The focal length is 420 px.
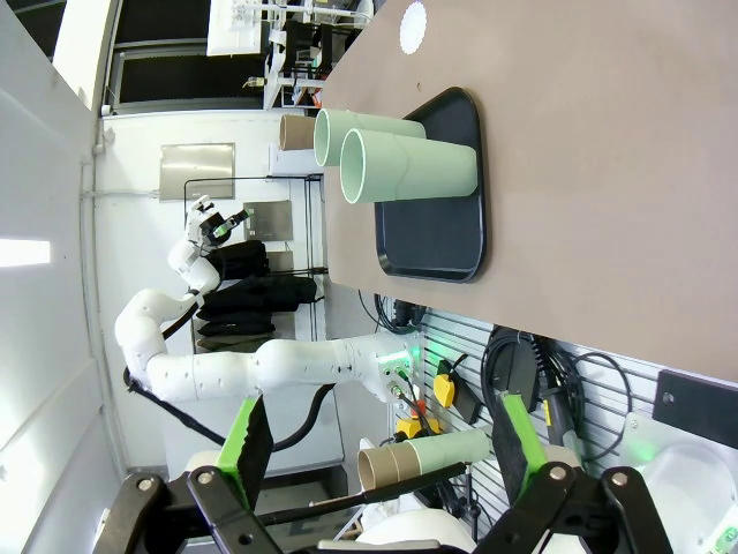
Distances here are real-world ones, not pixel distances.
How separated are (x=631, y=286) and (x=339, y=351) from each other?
760mm

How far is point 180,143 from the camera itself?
12.131ft

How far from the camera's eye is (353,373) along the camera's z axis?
999 millimetres

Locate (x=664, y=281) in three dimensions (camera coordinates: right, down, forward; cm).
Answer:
(23.2, -0.6, 27.4)

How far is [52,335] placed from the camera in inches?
100.28

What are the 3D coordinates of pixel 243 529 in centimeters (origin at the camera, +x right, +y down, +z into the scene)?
(-3.5, 6.5, 9.6)

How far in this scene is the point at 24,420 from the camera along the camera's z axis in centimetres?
190.8

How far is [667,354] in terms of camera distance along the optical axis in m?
0.27

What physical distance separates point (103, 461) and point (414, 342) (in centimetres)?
381.4

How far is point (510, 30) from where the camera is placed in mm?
399

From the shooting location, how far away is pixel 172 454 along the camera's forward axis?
12.796ft

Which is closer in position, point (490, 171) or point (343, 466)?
point (490, 171)

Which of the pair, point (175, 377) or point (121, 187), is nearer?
point (175, 377)

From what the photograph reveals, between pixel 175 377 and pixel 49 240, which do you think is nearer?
pixel 175 377

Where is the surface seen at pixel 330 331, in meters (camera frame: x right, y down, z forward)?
(-0.443, 0.463, 4.435)

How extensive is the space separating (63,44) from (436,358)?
475.6 centimetres

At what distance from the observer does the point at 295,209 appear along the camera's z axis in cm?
424.6

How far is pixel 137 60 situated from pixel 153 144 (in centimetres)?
112.3

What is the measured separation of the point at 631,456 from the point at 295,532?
11.977 ft

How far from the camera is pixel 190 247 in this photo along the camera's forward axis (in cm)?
117.0

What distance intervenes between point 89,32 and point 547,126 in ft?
15.78

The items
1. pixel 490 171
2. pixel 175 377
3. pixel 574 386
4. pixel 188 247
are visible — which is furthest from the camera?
pixel 188 247

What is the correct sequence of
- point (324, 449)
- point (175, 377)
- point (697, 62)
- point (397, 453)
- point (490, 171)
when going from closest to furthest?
1. point (697, 62)
2. point (490, 171)
3. point (397, 453)
4. point (175, 377)
5. point (324, 449)
